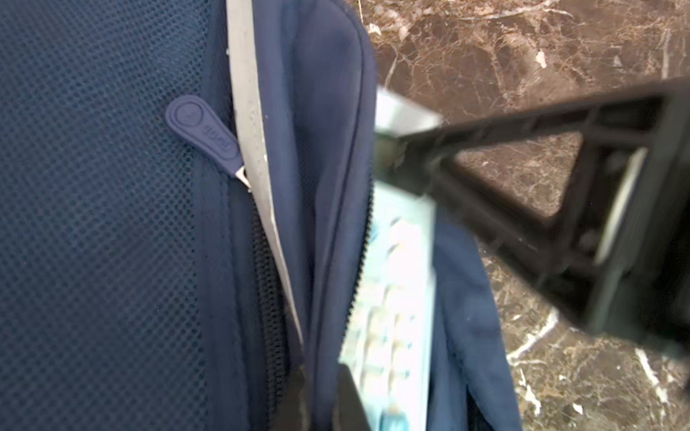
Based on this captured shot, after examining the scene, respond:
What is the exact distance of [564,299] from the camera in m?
0.104

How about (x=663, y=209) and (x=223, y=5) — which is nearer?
(x=663, y=209)

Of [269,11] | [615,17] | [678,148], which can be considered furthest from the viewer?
[615,17]

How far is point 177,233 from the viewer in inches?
4.01

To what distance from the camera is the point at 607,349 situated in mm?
244

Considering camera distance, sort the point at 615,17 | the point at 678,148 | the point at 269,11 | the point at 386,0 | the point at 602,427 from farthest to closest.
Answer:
the point at 615,17
the point at 602,427
the point at 386,0
the point at 269,11
the point at 678,148

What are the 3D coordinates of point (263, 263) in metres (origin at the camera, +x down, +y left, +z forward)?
(0.013, 0.025, 0.106)

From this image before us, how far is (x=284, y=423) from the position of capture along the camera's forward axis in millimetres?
74

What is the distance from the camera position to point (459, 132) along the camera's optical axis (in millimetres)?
119

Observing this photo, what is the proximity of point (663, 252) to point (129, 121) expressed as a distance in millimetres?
148

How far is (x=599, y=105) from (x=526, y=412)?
19.1cm

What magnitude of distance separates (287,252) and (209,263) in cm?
2.6

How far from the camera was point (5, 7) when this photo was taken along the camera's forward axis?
3.72 inches

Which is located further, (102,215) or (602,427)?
(602,427)

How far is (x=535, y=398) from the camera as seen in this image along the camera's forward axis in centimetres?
22.5

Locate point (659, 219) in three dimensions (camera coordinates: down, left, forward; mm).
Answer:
(0, -75, 89)

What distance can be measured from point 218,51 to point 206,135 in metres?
0.029

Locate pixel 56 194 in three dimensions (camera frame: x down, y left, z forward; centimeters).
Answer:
(-0.6, 8.1, 9.1)

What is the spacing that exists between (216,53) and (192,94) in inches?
0.64

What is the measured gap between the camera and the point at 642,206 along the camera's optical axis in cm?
8.9

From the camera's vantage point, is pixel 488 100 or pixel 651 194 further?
pixel 488 100

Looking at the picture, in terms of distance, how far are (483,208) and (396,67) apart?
0.398 ft

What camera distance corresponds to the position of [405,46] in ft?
0.685
